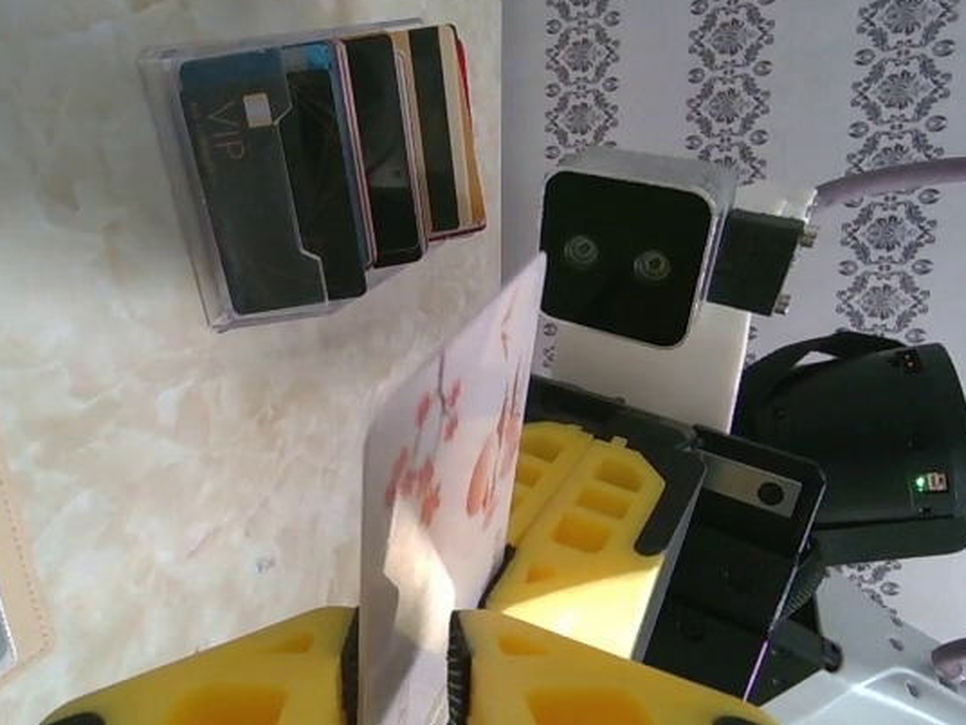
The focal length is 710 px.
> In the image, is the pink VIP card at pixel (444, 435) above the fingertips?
yes
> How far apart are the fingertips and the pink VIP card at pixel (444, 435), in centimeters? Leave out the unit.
3.0
